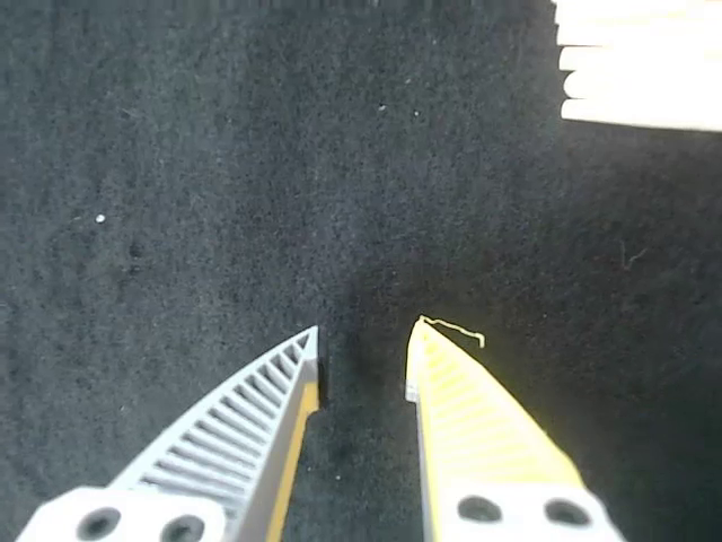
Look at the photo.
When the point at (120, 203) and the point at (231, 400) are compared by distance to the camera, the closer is the point at (231, 400).
